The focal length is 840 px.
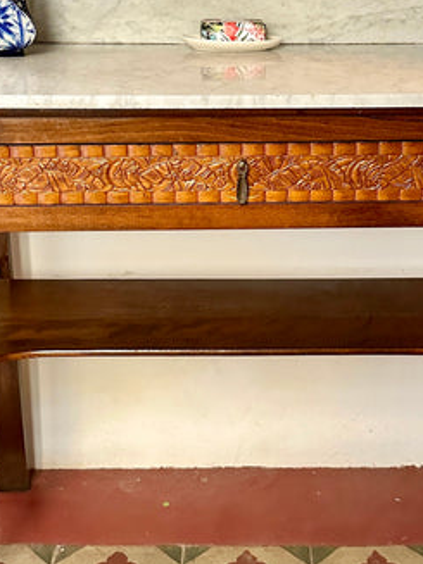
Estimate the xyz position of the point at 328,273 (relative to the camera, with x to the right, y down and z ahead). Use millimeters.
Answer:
(289, -23, 2062)

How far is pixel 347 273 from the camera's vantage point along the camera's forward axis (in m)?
2.06

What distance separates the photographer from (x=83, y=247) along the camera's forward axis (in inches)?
80.7

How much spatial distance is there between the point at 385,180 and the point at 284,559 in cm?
99

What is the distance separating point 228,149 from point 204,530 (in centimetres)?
107

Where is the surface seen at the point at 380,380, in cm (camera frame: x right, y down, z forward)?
(43, 25, 217)

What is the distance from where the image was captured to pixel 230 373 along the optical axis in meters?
2.17

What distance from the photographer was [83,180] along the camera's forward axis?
53.2 inches

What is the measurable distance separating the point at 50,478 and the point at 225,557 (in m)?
0.54

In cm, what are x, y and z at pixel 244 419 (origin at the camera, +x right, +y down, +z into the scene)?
(9, 35, 222)

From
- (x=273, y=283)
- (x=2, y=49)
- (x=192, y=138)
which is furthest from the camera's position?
(x=273, y=283)

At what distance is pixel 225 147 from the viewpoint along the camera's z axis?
133 cm

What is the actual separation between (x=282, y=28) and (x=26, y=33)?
0.56 metres

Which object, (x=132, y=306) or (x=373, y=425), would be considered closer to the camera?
(x=132, y=306)

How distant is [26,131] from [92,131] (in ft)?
0.34

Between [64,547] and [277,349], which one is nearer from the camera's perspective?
[277,349]

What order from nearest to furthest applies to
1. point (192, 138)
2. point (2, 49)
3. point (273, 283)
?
1. point (192, 138)
2. point (2, 49)
3. point (273, 283)

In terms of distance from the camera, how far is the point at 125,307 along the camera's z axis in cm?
180

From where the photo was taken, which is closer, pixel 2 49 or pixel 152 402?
pixel 2 49

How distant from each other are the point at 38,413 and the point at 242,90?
124 cm

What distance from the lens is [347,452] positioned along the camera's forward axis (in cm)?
225

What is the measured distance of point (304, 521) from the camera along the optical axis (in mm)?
2068

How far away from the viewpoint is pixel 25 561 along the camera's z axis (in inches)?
77.4
